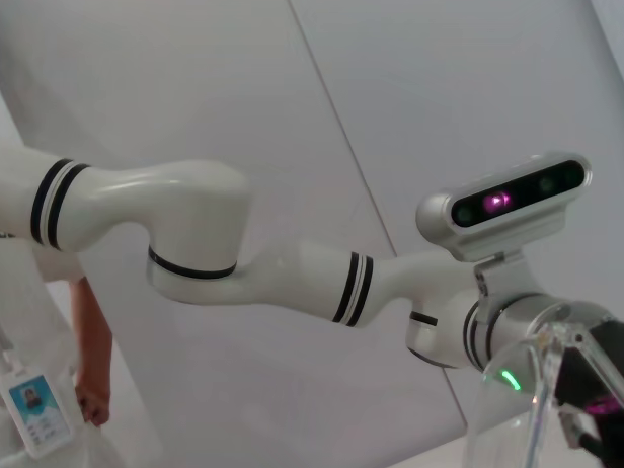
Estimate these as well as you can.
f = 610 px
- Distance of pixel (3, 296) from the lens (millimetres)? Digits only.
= 700
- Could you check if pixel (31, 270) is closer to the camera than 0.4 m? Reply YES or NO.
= NO.
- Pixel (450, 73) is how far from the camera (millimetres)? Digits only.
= 792
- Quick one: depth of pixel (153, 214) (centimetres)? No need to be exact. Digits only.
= 44
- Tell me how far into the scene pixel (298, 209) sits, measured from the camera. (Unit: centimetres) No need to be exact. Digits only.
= 80
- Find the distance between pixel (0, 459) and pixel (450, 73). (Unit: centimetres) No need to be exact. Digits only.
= 68
